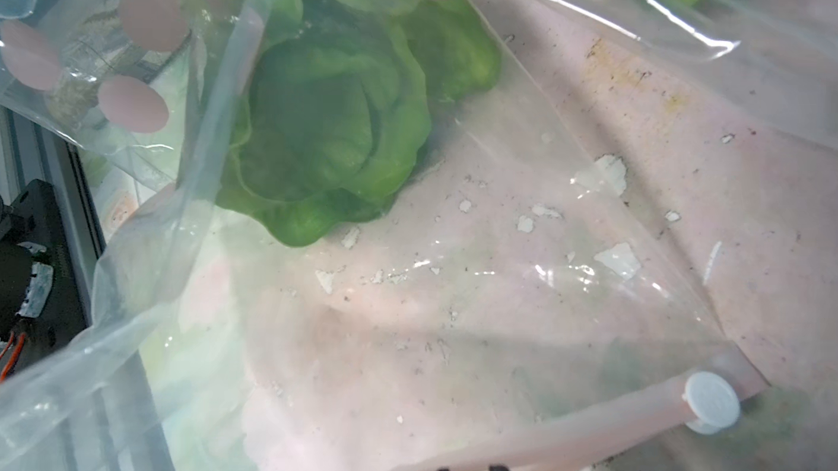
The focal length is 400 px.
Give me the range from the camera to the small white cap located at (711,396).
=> Close to 12.5cm.
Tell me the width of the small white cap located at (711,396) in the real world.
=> Maybe 1.6cm.
